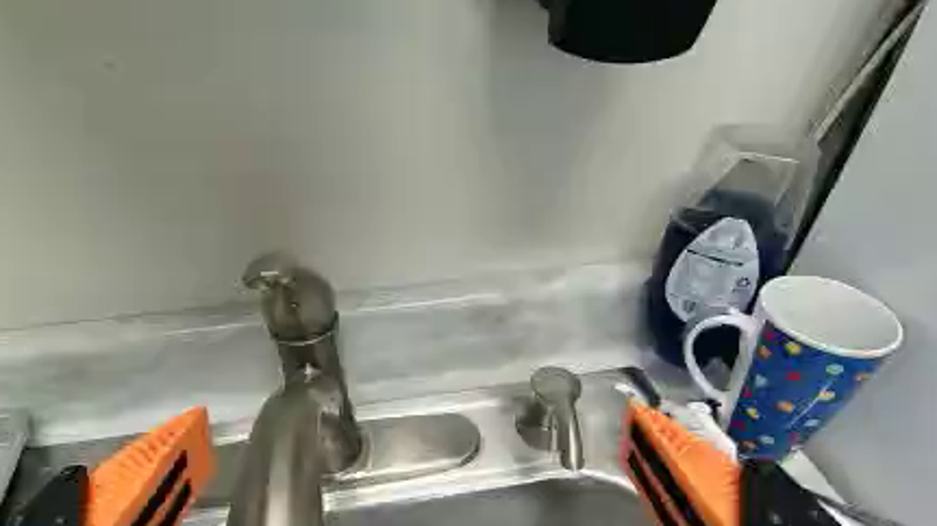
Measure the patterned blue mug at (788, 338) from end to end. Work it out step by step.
Real span ≈ 10.2 cm
Endpoints: (760, 294), (835, 411)
Span in the image = sqrt((835 - 760)^2 + (411 - 294)^2) = 139 px
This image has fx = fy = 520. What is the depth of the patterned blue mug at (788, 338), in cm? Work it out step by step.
Depth = focal length * real span / span in the image = 520 * 10.2 / 139 = 38.2 cm
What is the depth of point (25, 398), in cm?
45.4
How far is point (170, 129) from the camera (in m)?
0.360
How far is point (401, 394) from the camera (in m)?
0.507
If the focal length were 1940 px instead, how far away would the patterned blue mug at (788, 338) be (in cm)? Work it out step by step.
Depth = focal length * real span / span in the image = 1940 * 10.2 / 139 = 142.4 cm
